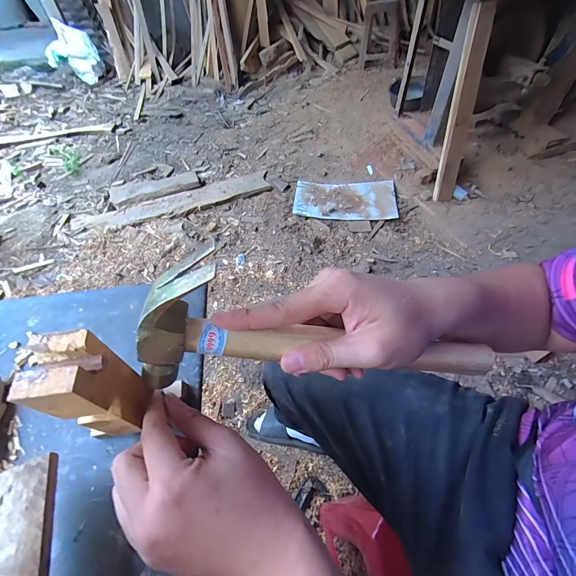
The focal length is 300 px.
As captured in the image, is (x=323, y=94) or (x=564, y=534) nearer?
(x=564, y=534)

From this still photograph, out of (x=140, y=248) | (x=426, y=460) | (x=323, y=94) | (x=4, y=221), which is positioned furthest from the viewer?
(x=323, y=94)

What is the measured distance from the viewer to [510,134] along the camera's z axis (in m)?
1.695

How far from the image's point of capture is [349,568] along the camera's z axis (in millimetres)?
722

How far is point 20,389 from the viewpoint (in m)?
0.161

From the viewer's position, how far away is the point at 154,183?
1698 millimetres

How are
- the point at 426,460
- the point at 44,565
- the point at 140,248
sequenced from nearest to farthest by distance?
1. the point at 44,565
2. the point at 426,460
3. the point at 140,248

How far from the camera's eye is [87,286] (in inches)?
51.48

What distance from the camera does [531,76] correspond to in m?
1.292

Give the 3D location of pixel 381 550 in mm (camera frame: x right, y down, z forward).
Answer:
(137, 385, 439)

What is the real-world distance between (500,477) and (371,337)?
281 millimetres

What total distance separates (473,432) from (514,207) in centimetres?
149.8

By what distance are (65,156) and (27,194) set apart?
1.399 ft

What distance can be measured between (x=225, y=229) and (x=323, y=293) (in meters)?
1.390

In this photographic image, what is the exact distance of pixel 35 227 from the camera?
1555 mm

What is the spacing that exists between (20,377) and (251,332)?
0.427 feet

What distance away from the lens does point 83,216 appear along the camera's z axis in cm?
160.8

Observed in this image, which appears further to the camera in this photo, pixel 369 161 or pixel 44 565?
pixel 369 161

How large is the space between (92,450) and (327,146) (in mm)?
2038

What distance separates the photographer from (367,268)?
1290 millimetres

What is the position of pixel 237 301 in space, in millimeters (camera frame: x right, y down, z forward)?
(-207, 55, 1227)

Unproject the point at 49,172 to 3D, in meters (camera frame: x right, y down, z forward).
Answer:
(-1.532, -0.746, 1.927)
